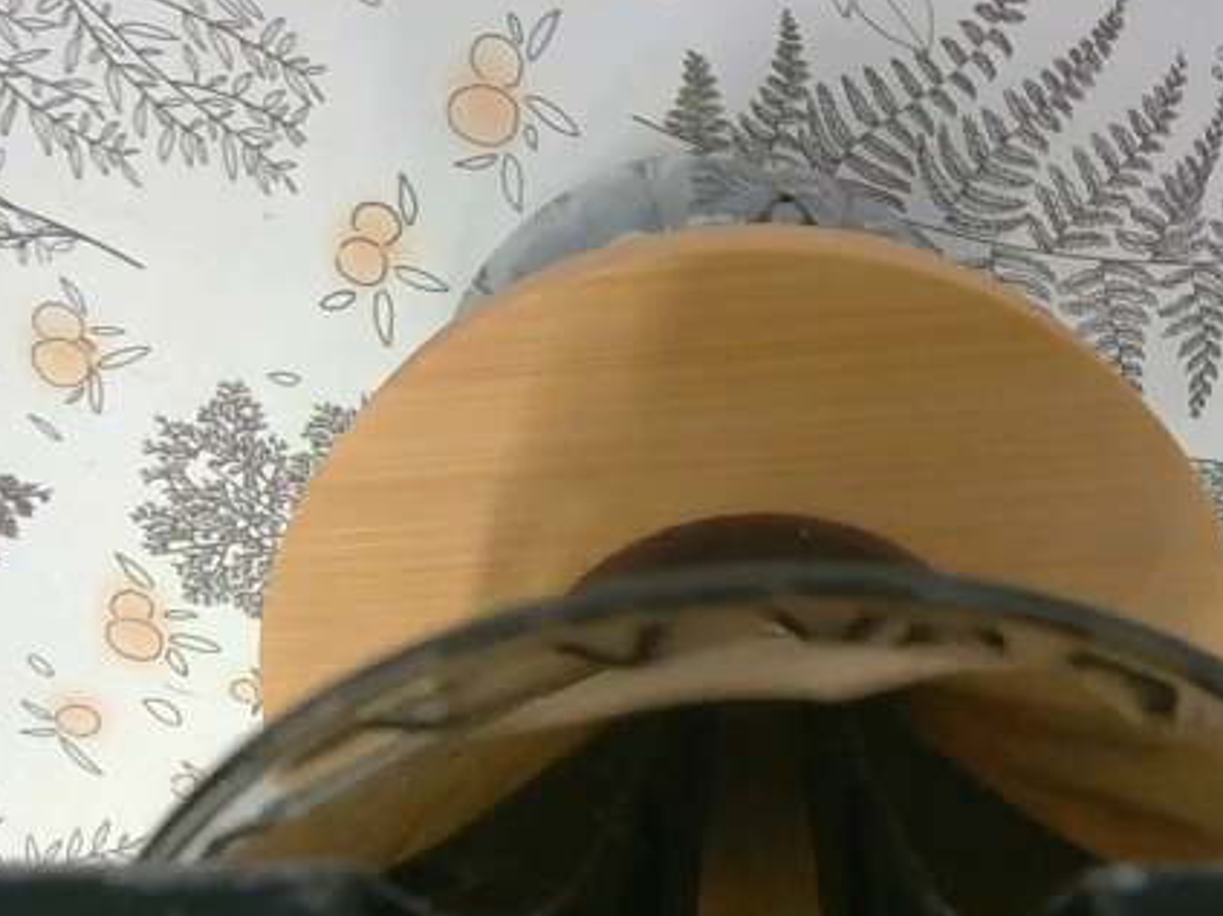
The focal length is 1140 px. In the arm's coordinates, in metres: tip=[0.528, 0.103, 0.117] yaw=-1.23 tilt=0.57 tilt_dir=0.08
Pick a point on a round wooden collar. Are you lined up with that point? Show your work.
Round wooden collar: at (744, 423)
Where the gripper would land: (674, 458)
Gap right in the image ≈ -0.002 m
Gap up in the image ≈ 0.035 m
Image right, in the arm's axes = (cos(yaw), sin(yaw)) = (cos(-1.23), sin(-1.23)) = (0.334, -0.942)
Image up, in the arm's axes = (-sin(yaw), cos(yaw)) = (0.942, 0.334)
Move = gap right * image right + gap up * image up = -0.002 * (0.334, -0.942) + 0.035 * (0.942, 0.334) = (0.032, 0.014) m
Target = tip + move = (0.528, 0.103) + (0.032, 0.014) = (0.560, 0.117) m
Distance to move = sqrt(0.032^2 + 0.014^2) = 0.035 m
Lined up (within 0.02 m)? 0.035 >= 0.02, so no
